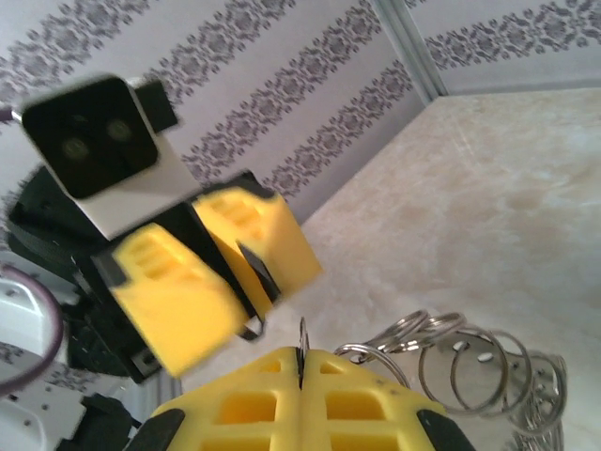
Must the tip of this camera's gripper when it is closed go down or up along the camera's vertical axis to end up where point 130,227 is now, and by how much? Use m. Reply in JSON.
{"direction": "up", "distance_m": 0.036}

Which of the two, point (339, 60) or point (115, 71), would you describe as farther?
point (339, 60)

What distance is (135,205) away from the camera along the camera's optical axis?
0.16m

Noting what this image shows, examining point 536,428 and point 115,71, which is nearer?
point 536,428

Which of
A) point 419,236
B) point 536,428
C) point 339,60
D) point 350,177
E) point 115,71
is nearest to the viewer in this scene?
point 536,428

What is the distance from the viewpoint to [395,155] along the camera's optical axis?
0.68 m

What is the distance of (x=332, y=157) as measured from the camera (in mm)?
759

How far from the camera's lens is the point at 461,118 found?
2.061 ft

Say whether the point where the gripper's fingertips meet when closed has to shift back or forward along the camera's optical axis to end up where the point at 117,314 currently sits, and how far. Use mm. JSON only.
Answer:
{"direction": "forward", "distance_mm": 65}

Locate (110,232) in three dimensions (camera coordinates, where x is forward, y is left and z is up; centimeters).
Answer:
(15.8, 8.2, -0.1)

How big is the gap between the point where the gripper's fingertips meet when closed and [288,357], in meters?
0.01

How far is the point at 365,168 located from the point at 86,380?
2.219 ft

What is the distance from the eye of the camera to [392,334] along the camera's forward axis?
345 millimetres

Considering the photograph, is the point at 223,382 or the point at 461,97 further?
the point at 461,97

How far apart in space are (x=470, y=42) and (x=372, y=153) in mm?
263

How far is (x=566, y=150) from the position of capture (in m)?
0.43

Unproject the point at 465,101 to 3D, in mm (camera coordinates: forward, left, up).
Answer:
(666, -299, 233)

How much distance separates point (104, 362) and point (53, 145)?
0.18 m

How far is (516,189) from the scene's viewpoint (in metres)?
0.44

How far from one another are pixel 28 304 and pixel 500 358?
0.35 m

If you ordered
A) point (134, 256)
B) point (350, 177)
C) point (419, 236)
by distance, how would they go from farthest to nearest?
point (350, 177)
point (419, 236)
point (134, 256)

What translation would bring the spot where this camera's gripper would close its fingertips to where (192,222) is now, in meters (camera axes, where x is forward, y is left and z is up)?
(0.074, 0.050, 0.039)

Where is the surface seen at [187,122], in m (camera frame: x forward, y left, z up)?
(0.647, 0.199, 0.188)

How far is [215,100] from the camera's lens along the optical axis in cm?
65.3

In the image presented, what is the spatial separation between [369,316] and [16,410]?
1.220 ft

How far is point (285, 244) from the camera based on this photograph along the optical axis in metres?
0.12

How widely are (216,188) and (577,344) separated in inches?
11.74
